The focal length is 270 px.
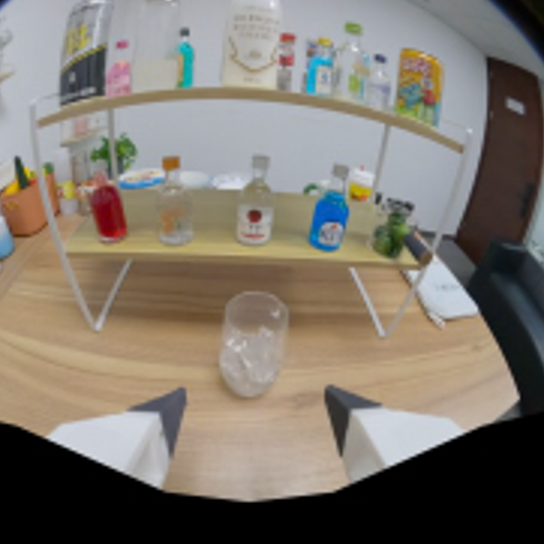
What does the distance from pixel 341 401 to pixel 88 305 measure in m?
0.449

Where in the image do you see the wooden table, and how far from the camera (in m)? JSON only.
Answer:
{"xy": [94, 356], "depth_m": 0.309}

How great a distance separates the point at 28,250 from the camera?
0.469 metres

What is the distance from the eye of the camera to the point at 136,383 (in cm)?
29.4

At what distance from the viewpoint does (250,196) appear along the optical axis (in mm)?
259

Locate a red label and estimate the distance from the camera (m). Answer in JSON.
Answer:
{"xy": [256, 208], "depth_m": 0.263}

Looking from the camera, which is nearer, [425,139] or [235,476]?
[235,476]

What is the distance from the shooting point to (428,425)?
0.069 metres

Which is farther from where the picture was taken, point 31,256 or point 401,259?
point 31,256

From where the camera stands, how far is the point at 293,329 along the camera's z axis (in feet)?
1.351

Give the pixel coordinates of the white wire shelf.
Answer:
(235, 247)

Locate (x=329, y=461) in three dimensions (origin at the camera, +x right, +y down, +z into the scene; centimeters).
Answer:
(7.3, 22.4, 24.6)

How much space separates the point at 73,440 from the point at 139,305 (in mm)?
385

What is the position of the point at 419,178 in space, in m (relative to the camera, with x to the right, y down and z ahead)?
(1.458, -0.890, 2.154)

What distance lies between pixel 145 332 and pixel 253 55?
388 mm

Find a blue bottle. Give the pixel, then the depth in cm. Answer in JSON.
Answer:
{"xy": [332, 217], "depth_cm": 27.7}

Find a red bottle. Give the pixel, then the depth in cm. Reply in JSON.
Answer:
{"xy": [109, 208], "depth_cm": 24.2}

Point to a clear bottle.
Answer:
[175,208]

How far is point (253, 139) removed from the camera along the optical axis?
6.022 feet

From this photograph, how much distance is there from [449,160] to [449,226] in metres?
0.828

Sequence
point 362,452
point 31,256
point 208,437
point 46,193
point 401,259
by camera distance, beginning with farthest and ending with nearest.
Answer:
point 31,256
point 401,259
point 208,437
point 46,193
point 362,452

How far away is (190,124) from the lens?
169.4cm

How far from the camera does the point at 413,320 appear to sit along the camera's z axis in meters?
0.455
